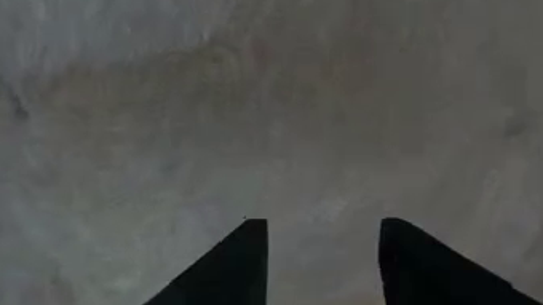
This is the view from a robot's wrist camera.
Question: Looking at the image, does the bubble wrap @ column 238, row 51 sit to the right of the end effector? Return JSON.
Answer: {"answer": false}

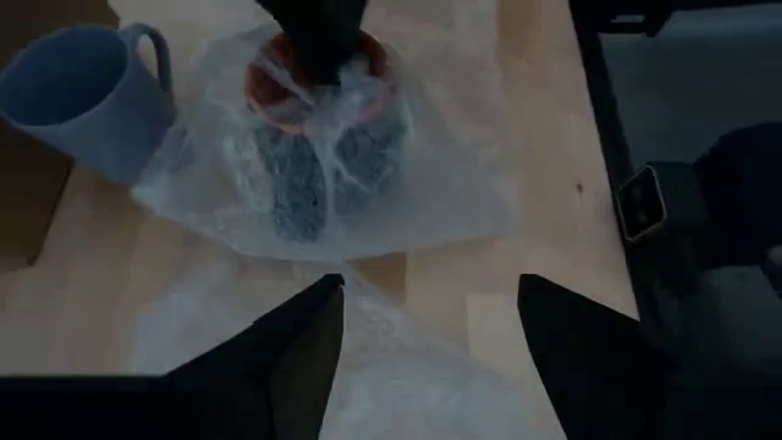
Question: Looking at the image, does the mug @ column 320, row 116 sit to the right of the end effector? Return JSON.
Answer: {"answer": false}

